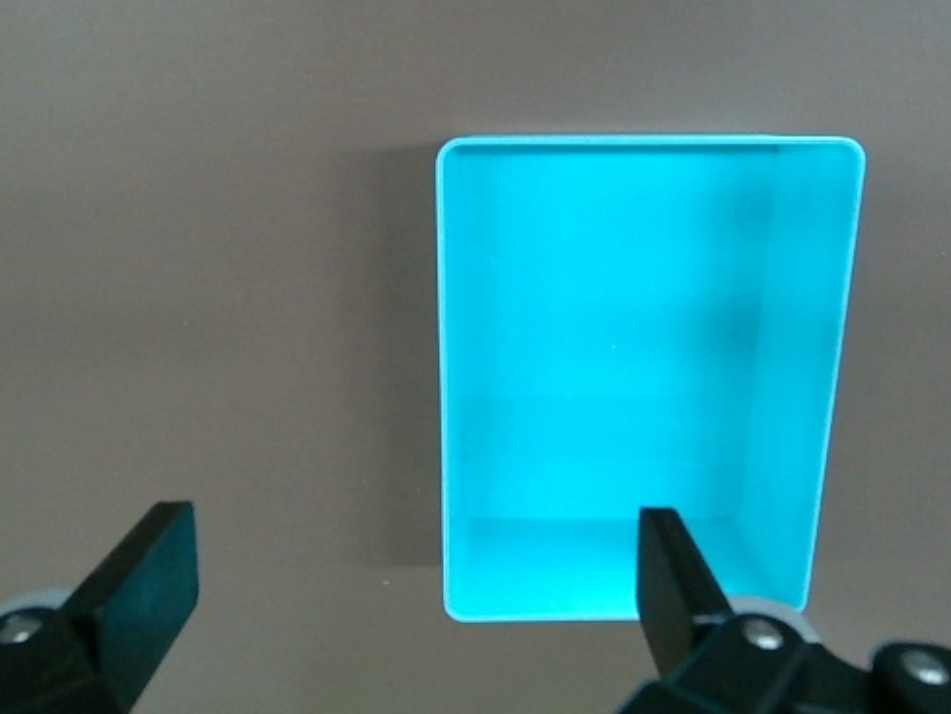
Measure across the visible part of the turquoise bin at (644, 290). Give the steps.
Real size ≈ 26.2 cm
Opposite edges: (442, 379), (835, 379)
Apparent size = 835 − 442 = 393 px
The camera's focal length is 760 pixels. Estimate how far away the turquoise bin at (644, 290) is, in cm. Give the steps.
Distance = focal length × real size ÷ apparent size = 760 × 26.2 ÷ 393 = 50.7 cm
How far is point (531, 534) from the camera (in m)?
0.574
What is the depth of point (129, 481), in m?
0.581
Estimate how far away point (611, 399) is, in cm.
56.2
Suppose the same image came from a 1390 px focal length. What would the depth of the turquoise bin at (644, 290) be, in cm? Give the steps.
Distance = focal length × real size ÷ apparent size = 1390 × 26.2 ÷ 393 = 92.7 cm
